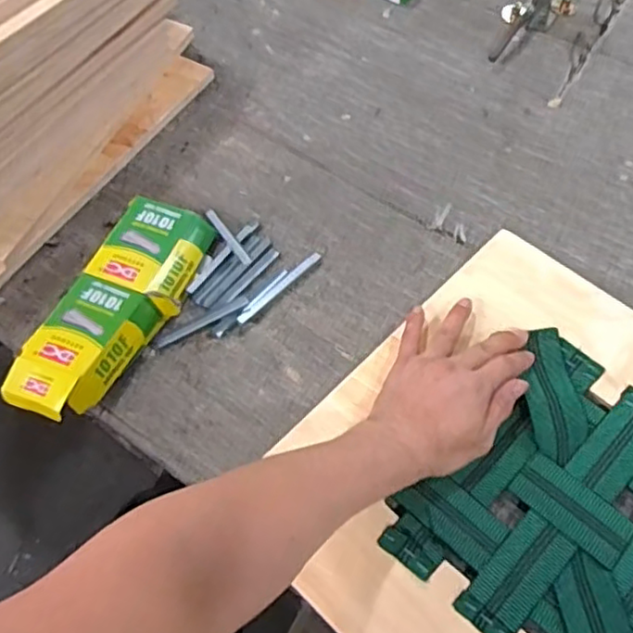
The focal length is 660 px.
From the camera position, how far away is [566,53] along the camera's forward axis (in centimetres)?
83.5

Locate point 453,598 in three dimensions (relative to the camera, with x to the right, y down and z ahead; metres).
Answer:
(0.107, 0.221, 0.526)

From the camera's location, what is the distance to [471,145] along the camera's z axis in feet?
2.52

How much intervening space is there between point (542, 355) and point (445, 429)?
142 mm

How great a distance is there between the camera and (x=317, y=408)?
61.0 cm

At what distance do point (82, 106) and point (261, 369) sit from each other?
364 millimetres

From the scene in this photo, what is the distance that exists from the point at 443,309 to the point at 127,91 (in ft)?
1.50

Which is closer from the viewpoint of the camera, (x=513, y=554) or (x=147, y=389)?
(x=513, y=554)

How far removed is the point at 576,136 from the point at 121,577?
690mm

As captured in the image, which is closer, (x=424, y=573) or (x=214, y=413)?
(x=424, y=573)

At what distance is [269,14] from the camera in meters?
0.90

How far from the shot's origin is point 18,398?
590 mm

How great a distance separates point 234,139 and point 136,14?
0.17 metres

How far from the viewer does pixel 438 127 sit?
784 mm

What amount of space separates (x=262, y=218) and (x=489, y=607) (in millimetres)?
440

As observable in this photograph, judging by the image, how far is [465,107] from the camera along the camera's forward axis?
2.617 feet

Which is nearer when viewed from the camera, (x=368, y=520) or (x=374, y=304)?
(x=368, y=520)

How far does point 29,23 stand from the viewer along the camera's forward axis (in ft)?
1.92

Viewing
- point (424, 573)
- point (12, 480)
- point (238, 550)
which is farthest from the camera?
point (12, 480)

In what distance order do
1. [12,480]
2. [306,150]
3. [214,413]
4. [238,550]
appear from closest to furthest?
[238,550], [214,413], [306,150], [12,480]

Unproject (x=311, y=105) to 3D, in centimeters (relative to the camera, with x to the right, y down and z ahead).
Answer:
(-0.6, -26.5, 81.0)

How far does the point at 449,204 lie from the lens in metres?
0.71

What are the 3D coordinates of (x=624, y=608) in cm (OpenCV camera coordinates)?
(23.5, 22.2, 51.6)
